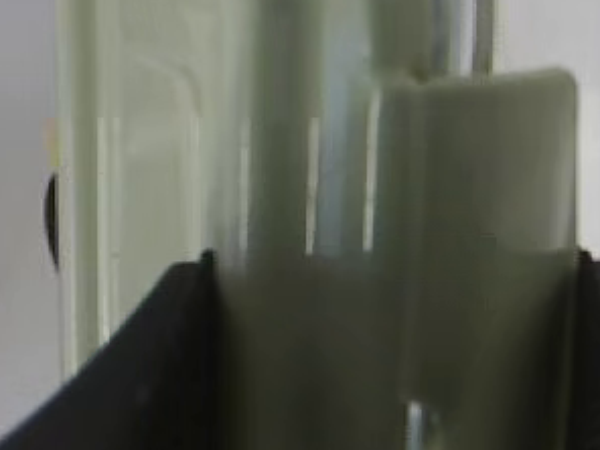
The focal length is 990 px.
depth of the point at x=408, y=359 = 3.8 inches
viewer distance to the point at x=157, y=355 = 3.8 inches
straight-line distance the point at x=148, y=408 to the point at x=408, y=359 = 1.0 inches
depth to the point at x=394, y=193 = 3.6 inches
the point at x=481, y=118 camera depth = 3.6 inches
